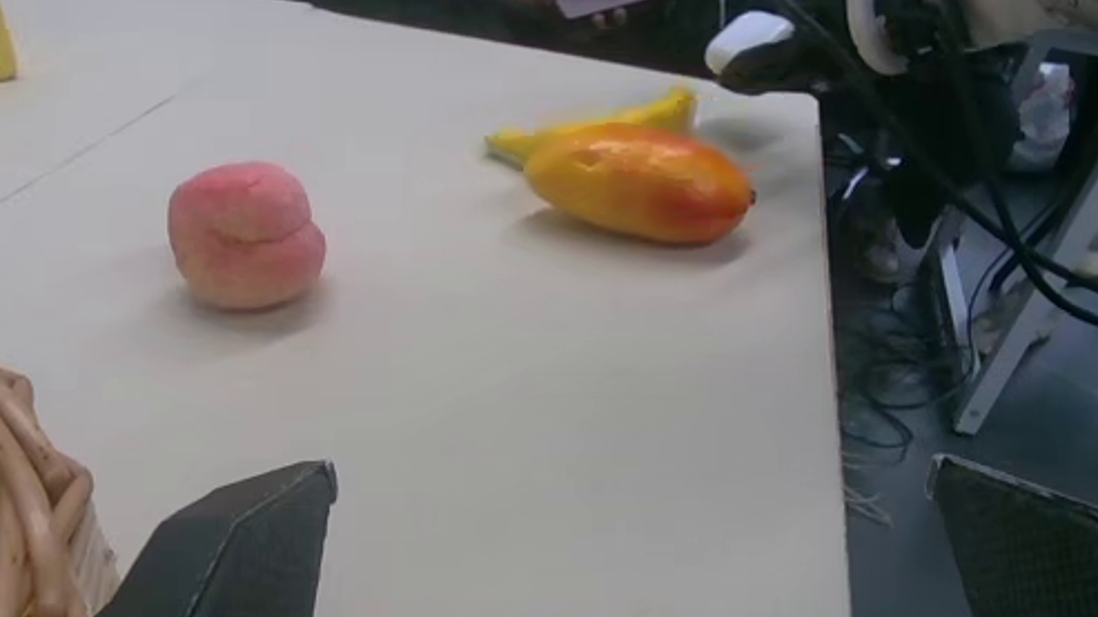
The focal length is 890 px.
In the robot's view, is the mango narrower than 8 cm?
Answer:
Yes
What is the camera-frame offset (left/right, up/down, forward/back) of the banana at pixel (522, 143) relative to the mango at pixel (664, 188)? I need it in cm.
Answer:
Left: 6.7 cm, then up: 3.8 cm, then forward: 5.5 cm
